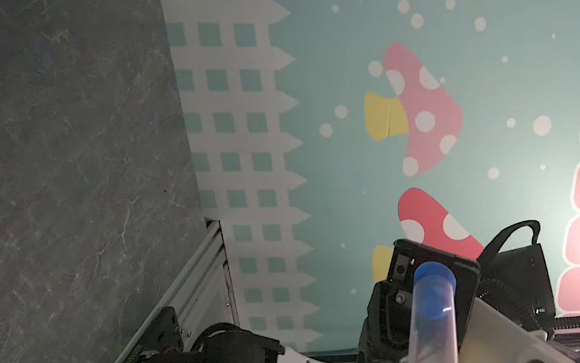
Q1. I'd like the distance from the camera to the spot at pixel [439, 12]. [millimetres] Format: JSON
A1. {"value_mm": 660}

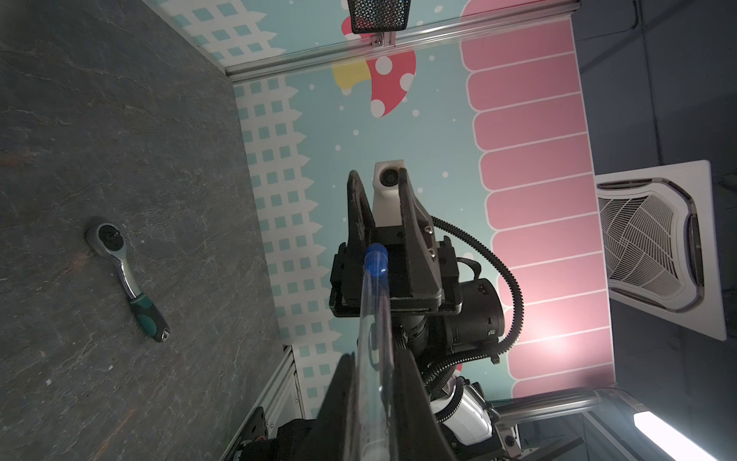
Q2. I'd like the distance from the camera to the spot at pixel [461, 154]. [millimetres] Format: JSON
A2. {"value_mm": 721}

